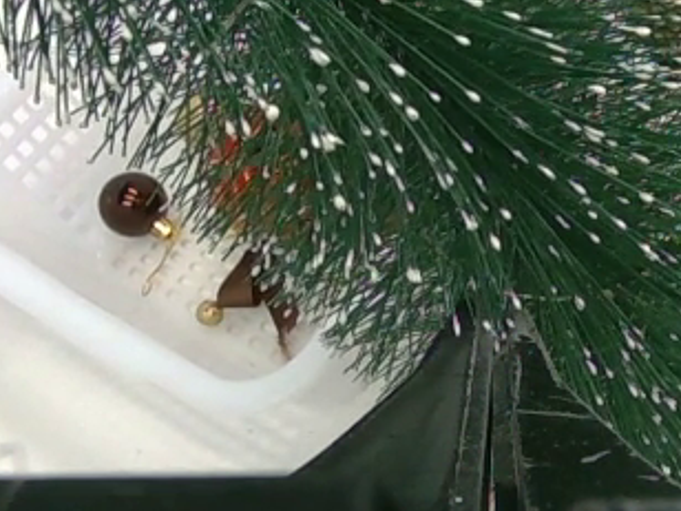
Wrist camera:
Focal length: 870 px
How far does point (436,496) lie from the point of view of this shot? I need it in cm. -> 7.2 cm
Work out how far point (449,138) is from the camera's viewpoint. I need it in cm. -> 12.4 cm
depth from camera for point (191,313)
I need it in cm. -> 48.6 cm
